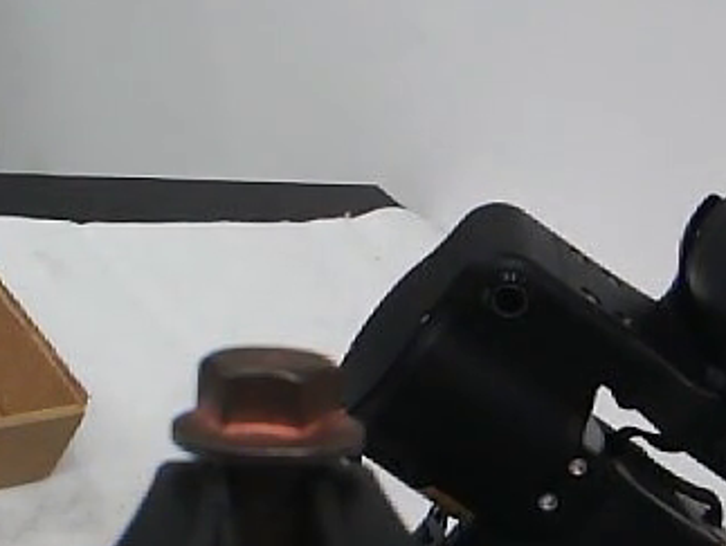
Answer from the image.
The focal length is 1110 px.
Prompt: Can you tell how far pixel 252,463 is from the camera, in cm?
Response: 10.3cm

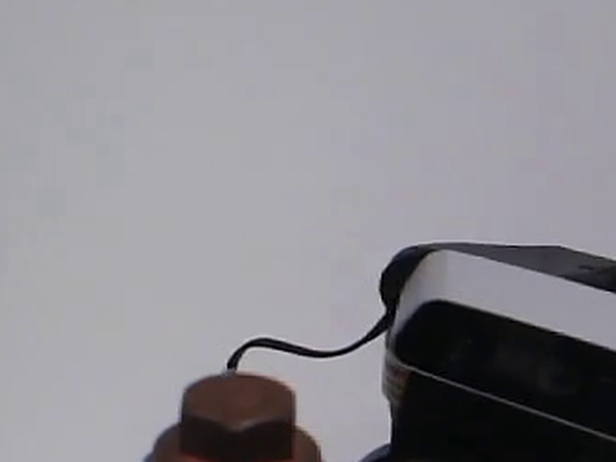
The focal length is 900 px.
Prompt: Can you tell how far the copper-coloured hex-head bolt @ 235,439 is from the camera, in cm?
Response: 10.3cm

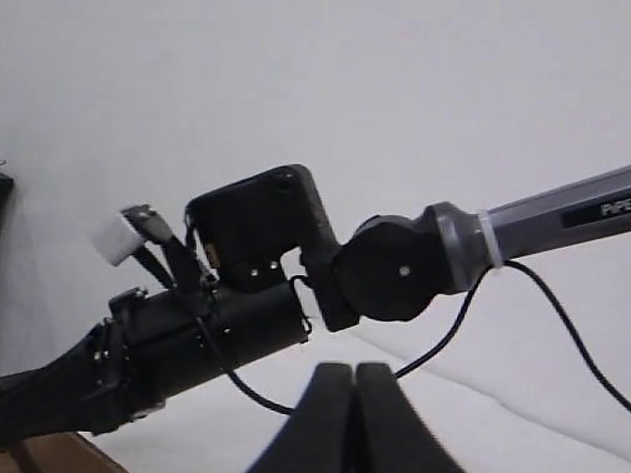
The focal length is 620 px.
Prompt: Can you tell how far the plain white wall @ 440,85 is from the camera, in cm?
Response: 77.1cm

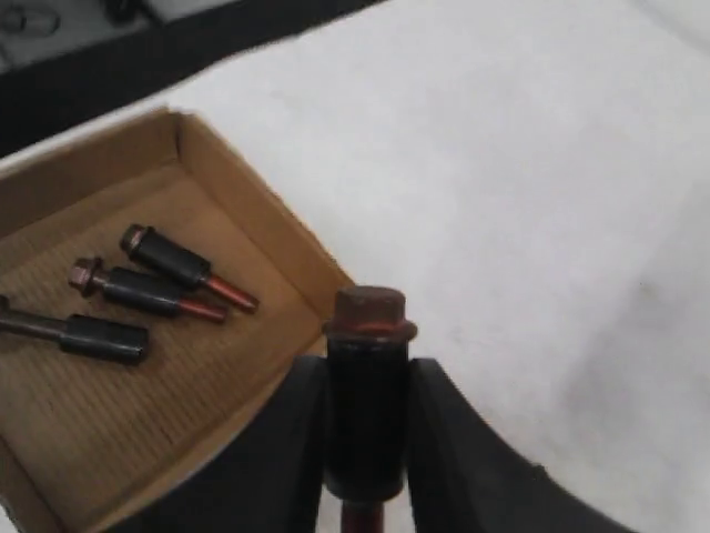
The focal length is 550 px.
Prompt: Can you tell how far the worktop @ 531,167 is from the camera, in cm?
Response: 39.6cm

